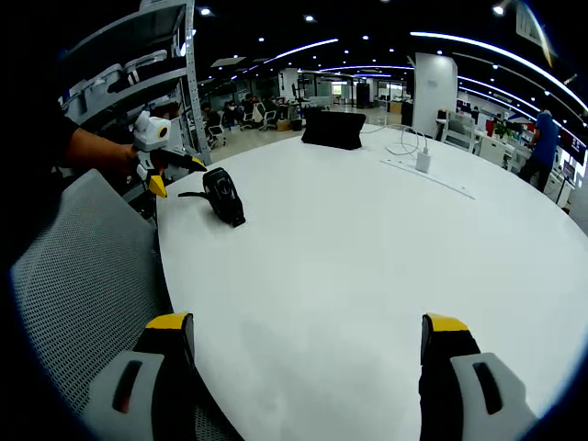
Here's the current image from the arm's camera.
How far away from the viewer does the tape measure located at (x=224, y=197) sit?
Around 30.9 centimetres.

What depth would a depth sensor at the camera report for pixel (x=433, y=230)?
Around 27.0 centimetres.

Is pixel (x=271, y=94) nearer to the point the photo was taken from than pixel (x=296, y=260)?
No.

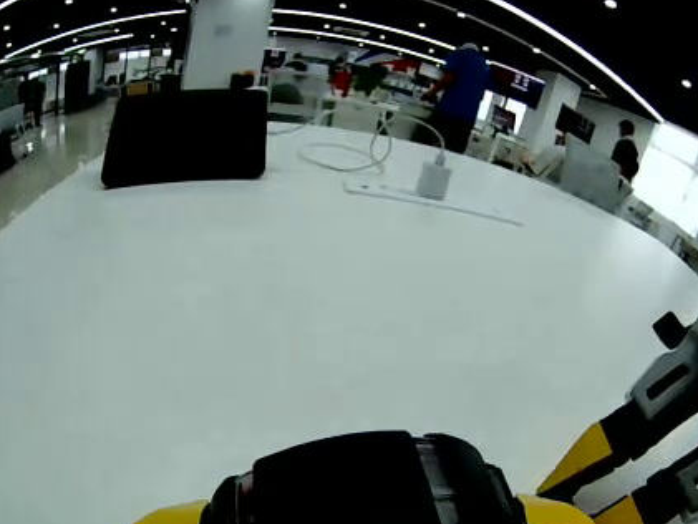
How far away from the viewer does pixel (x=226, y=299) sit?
Around 23.1 centimetres.

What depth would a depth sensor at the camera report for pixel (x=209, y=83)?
Around 448.9 centimetres.

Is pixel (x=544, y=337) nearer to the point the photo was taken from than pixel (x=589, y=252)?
Yes.

